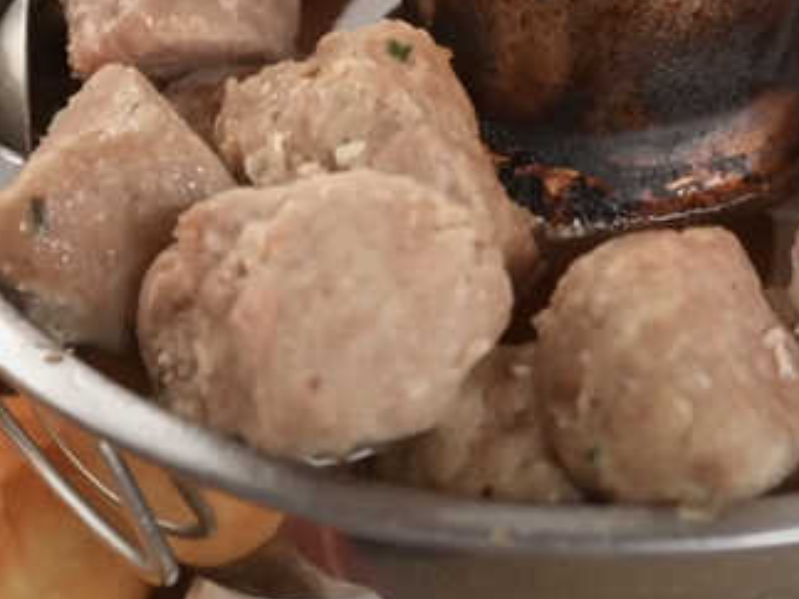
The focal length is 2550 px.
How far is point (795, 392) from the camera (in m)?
0.40
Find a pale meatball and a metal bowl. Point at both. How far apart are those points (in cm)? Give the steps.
Pale meatball: pixel (325, 315), depth ≈ 38.5 cm
Metal bowl: pixel (565, 553), depth ≈ 37.6 cm
Gap in the image plane ≈ 5.0 cm
Depth gap = 38.5 - 37.6 = 0.9 cm
Distance = √(gap in the image plane² + depth gap²) = √(5.0² + 0.9²) = 5.1 cm
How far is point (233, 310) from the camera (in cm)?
38.8
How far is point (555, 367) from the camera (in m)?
0.40
